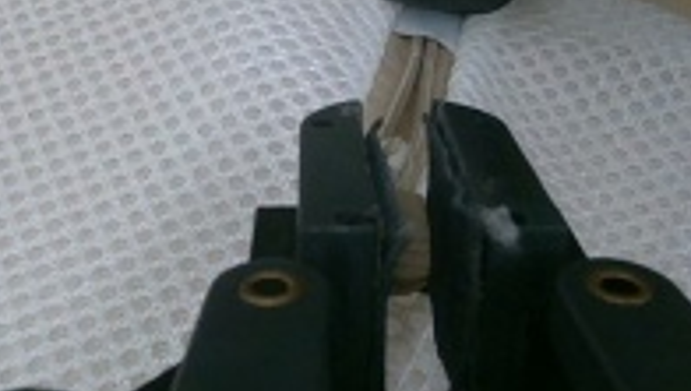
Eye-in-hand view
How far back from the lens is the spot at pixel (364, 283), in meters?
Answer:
0.077 meters
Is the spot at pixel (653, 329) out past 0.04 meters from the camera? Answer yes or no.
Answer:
Yes
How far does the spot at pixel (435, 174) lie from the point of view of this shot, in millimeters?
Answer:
90 millimeters
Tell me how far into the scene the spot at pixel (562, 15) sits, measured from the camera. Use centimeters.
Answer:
14.7 centimeters
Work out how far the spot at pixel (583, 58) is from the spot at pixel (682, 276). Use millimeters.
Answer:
43 millimeters
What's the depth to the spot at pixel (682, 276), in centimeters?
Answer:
13.2 centimeters
